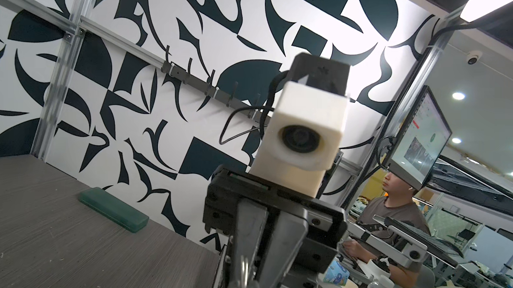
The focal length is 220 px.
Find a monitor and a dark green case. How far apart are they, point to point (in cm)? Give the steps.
Monitor: at (423, 134), depth ≈ 61.8 cm
Dark green case: at (94, 197), depth ≈ 64.2 cm
Offset in the image plane ≈ 96.0 cm
Depth offset = 64.2 - 61.8 = 2.4 cm
Straight-line distance = √(offset in the image plane² + depth offset²) = √(96.0² + 2.4²) = 96.0 cm
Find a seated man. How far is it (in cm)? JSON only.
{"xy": [404, 277], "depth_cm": 117.3}
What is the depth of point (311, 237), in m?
0.164
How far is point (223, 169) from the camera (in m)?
0.165
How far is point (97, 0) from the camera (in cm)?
70.0
